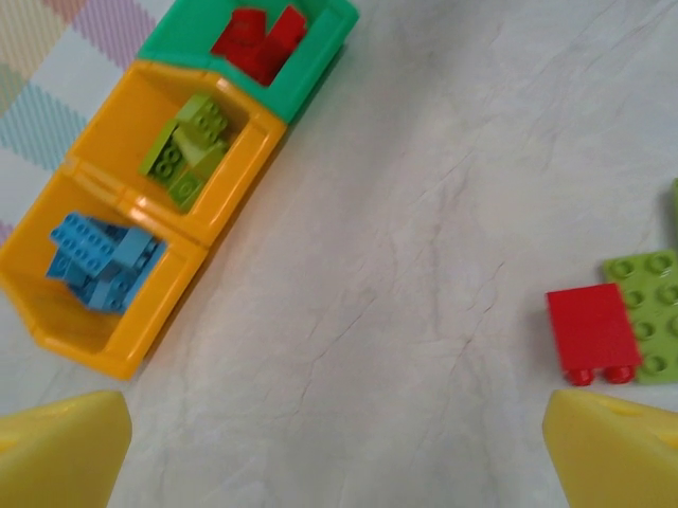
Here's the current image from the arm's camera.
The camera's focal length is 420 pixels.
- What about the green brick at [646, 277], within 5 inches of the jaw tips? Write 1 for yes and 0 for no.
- 0
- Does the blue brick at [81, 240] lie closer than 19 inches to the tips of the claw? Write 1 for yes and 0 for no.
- 1
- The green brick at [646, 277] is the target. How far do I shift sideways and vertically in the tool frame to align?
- right: 6.2 inches and down: 1.1 inches
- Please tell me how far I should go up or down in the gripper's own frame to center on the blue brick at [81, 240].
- down: 2.8 inches
